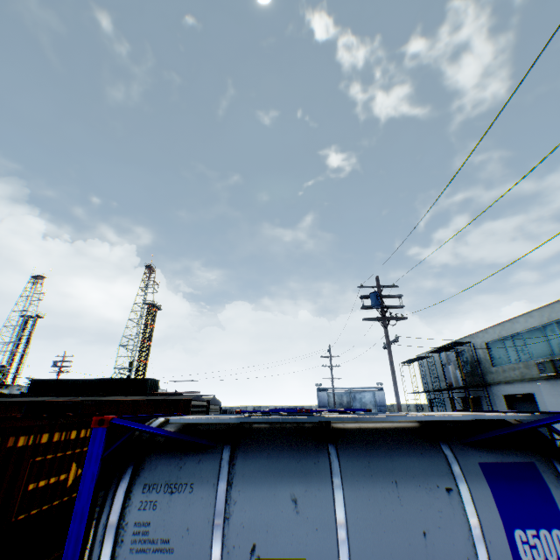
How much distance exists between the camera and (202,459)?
3.94 meters

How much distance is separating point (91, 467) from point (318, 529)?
9.94ft

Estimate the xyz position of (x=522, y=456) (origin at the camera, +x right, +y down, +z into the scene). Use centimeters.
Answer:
(338, 245, 390)

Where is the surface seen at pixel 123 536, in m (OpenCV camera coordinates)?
(-1.91, 3.15, 3.43)

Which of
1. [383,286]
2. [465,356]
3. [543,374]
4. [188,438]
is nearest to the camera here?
[188,438]

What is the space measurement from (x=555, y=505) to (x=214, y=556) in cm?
427

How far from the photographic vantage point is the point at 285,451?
13.2ft

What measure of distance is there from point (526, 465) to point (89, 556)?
5.72 metres

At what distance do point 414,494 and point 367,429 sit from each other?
0.96 metres

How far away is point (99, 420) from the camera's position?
3928mm

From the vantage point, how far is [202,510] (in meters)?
3.55

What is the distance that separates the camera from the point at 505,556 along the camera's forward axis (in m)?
3.30

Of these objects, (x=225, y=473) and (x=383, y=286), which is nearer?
(x=225, y=473)

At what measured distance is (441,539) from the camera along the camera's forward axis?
337 cm

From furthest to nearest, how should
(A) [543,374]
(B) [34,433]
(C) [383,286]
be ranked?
(A) [543,374] → (C) [383,286] → (B) [34,433]

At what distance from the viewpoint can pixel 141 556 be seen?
11.0ft

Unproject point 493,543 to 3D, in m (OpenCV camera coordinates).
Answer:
(2.56, 3.15, 3.35)

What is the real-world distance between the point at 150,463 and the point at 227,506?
4.05 ft

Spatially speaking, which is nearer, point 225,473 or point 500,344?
point 225,473

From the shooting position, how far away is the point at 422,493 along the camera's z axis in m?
3.62

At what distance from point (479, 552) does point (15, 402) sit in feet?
58.9

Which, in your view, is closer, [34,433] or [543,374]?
[34,433]

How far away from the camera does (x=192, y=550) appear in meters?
3.36
